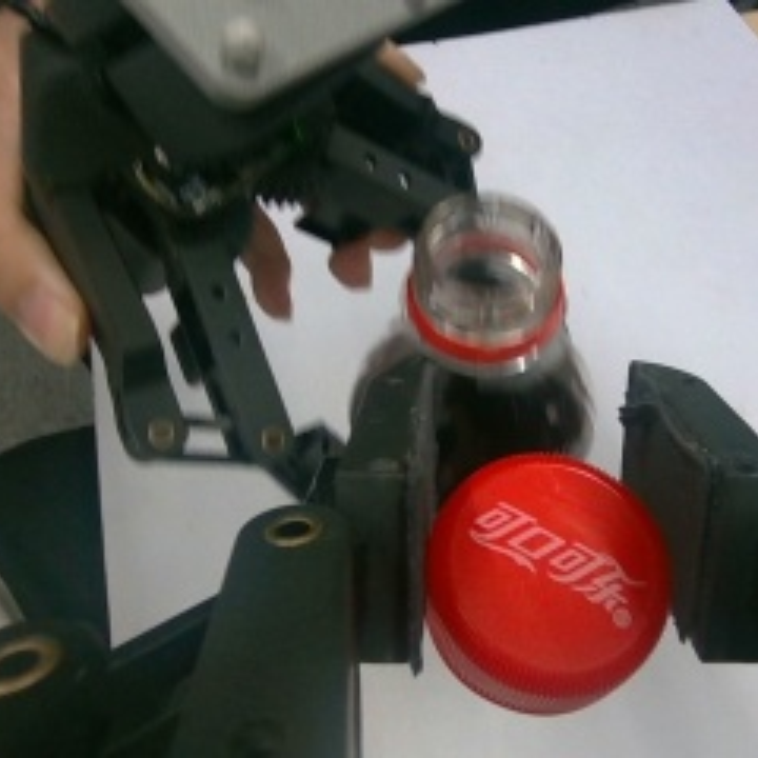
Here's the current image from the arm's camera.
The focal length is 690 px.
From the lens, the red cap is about 7 cm away.
